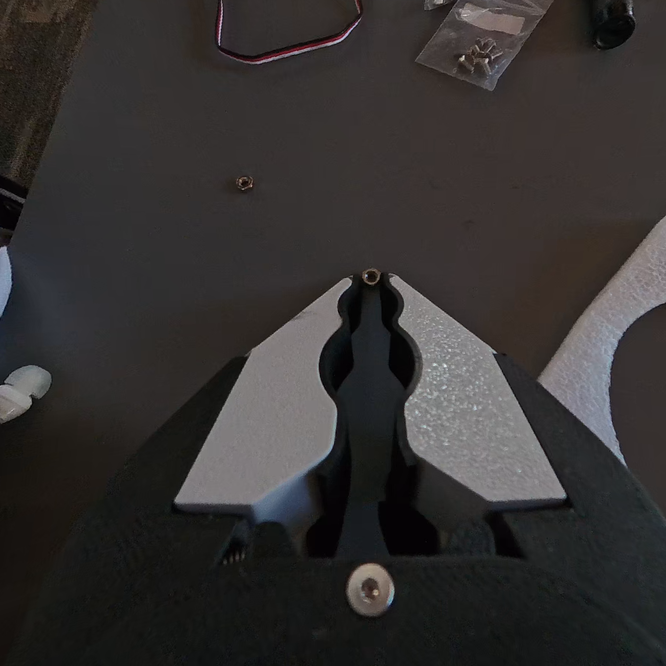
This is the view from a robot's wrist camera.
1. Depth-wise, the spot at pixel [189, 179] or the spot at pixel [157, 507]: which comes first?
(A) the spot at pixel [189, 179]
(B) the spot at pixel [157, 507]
B
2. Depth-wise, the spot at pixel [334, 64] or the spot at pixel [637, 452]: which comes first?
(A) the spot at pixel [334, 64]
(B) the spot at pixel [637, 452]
B
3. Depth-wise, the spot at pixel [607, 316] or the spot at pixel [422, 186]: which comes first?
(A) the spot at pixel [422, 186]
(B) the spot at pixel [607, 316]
B
